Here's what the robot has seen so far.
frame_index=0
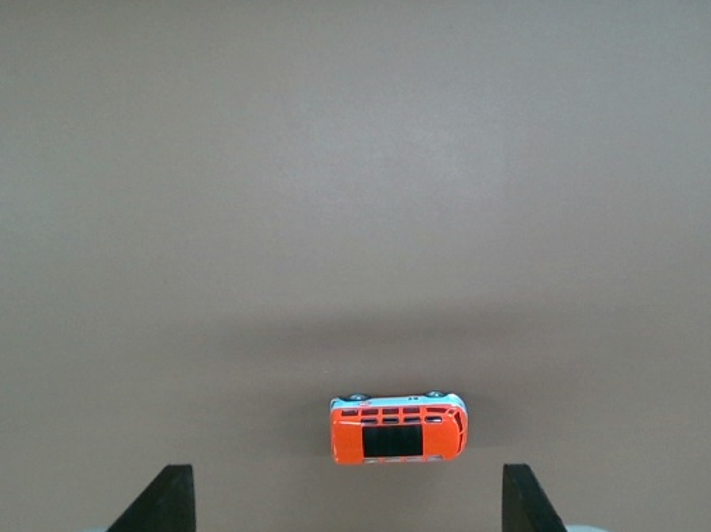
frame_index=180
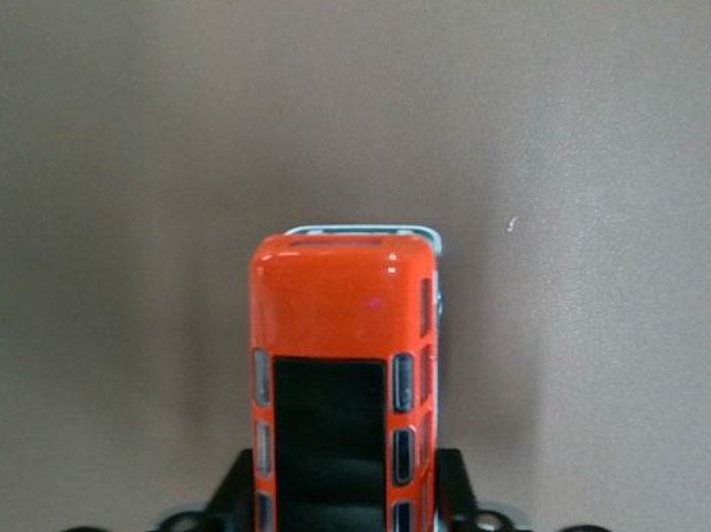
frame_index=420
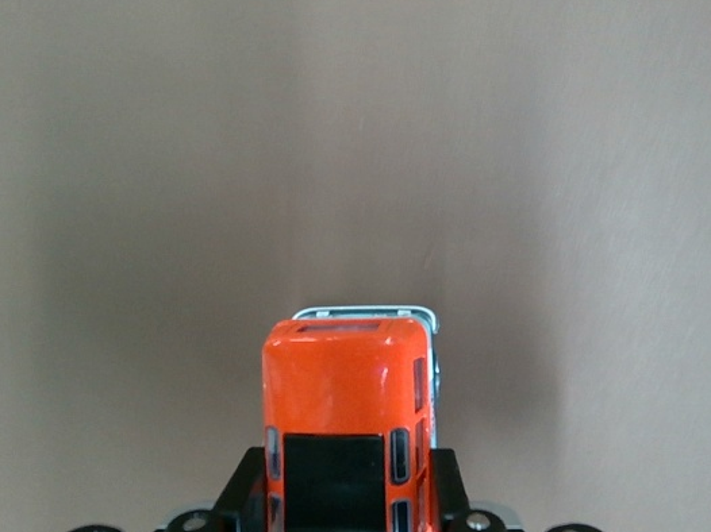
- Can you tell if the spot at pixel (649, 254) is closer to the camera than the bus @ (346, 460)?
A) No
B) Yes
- A
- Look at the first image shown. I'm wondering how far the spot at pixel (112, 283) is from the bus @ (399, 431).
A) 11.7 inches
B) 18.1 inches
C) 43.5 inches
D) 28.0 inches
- A
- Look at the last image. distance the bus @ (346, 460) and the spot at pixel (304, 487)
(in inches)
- 0.5 inches
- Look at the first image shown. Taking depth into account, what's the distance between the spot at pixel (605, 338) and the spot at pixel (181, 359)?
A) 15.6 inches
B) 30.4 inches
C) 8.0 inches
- A
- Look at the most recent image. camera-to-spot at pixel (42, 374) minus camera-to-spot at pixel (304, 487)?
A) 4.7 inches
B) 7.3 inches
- A
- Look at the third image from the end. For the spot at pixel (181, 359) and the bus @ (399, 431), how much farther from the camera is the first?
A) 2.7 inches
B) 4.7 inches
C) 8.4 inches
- A
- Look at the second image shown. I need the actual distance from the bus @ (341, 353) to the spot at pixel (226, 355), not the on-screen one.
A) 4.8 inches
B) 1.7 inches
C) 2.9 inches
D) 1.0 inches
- C
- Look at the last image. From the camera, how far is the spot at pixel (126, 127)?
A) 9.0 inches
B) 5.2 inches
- A
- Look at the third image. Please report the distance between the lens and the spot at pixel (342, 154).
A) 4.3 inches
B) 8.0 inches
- B
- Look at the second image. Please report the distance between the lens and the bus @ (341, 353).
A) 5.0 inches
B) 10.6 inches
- A
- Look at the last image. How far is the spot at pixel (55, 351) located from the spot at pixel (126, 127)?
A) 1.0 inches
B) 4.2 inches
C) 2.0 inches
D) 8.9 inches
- B
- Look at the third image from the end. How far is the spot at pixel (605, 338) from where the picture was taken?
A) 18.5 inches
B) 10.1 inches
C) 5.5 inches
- A
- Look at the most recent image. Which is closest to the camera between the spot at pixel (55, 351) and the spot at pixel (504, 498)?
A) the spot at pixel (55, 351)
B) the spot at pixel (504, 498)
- B
